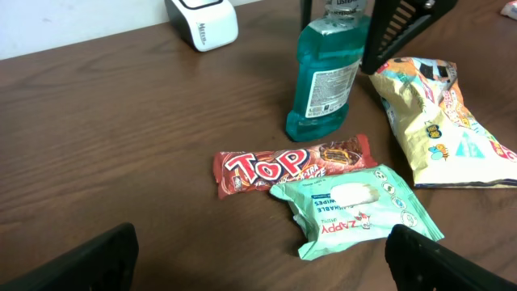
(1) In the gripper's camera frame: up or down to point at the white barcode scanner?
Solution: up
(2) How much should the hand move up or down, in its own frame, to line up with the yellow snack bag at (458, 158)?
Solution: 45 mm down
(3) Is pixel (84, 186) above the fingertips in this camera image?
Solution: yes
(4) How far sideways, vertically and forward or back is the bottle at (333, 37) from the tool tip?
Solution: 65 mm to the right, then 57 mm up, then 178 mm forward
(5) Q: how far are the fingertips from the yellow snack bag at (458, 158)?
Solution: 239 mm
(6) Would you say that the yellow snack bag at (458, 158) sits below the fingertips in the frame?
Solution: no
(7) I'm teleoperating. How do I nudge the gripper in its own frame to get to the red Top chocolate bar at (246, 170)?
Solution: 12 mm to the left, then 62 mm down, then 148 mm forward
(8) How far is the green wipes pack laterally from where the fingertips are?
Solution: 74 mm to the right
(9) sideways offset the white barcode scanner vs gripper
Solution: 89 mm to the left
